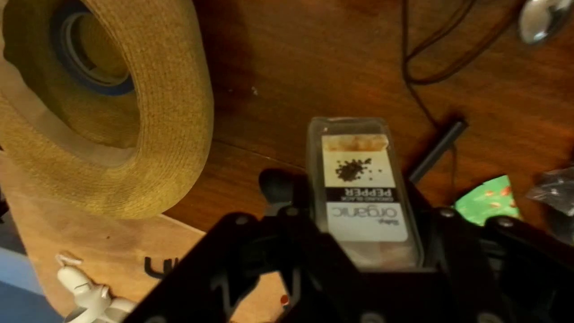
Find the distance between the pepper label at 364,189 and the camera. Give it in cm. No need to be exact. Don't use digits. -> Fourteen centimetres.
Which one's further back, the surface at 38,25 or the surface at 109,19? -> The surface at 38,25.
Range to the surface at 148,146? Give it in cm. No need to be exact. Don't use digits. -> Thirty-three centimetres.
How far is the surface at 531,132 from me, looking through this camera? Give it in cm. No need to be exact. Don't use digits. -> Thirty-six centimetres.
